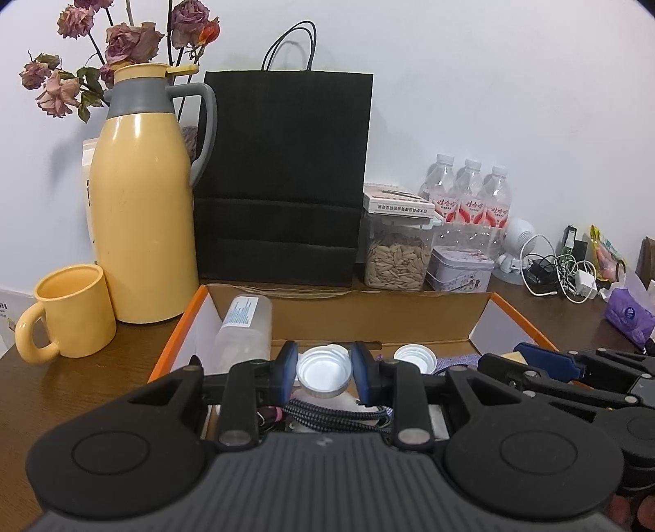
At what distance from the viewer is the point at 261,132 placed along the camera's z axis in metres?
0.40

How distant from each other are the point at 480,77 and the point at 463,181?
0.747ft

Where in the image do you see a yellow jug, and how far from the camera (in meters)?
[143,213], 0.288 meters

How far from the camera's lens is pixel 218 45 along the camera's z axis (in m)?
0.42

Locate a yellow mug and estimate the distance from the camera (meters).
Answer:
(67, 313), 0.229 meters

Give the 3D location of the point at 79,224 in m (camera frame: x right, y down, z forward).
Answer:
(-0.560, -0.110, 0.525)

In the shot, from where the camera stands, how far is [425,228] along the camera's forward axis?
42.7cm

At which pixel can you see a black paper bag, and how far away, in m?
[282,180], 0.426 m

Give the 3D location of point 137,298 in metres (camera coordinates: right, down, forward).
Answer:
(-0.222, 0.030, 0.312)

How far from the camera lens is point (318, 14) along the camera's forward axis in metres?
0.41

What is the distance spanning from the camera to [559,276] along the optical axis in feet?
1.74

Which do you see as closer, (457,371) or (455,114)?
(457,371)

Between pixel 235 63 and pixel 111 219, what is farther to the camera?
pixel 235 63

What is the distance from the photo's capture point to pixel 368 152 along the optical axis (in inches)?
20.43

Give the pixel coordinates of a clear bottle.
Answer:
(245,327)

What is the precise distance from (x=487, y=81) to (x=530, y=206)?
0.29 meters

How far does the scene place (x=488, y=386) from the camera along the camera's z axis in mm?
83

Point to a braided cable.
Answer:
(327, 411)

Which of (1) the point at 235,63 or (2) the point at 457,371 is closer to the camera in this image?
(2) the point at 457,371

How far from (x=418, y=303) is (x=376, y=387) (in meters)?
0.24

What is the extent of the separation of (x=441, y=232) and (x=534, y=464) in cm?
52.3

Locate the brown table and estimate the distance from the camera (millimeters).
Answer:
[82, 380], 223 millimeters

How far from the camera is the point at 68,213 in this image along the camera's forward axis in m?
0.51
